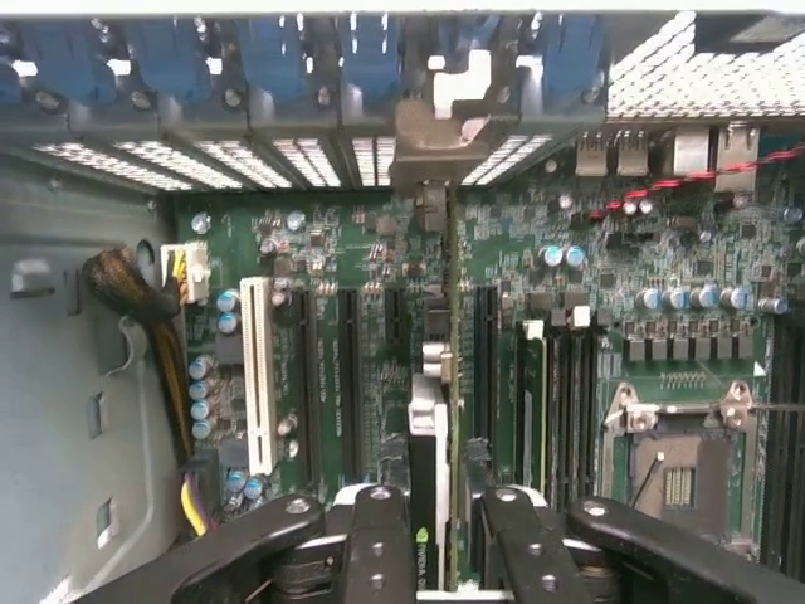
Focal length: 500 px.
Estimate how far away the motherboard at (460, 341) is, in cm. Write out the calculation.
Actual size ≈ 28.0 cm
Opposite edges: (185, 326), (771, 360)
Apparent size = √((771 − 185)² + (360 − 326)²) = 587 px
Depth = focal length × actual size / apparent size = 500 × 28.0 / 587 = 23.9 cm
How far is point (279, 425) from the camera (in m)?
0.226
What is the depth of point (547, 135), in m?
0.126
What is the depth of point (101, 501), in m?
0.172
